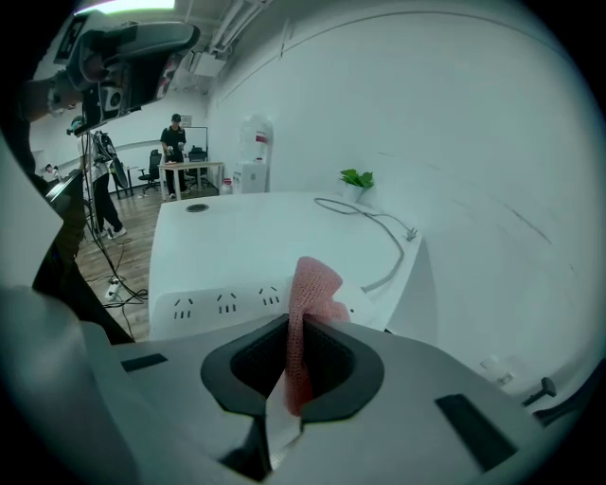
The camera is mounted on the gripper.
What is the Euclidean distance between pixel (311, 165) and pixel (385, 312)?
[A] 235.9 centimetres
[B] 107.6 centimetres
B
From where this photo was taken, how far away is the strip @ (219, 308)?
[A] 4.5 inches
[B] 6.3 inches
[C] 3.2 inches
A
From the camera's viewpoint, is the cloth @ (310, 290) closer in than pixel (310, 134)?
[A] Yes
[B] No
A
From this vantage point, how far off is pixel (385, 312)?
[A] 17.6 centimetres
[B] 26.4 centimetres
A
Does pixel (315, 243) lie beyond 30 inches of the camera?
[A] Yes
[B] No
B
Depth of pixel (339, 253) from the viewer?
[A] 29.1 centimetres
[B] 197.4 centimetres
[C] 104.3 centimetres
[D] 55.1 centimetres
A
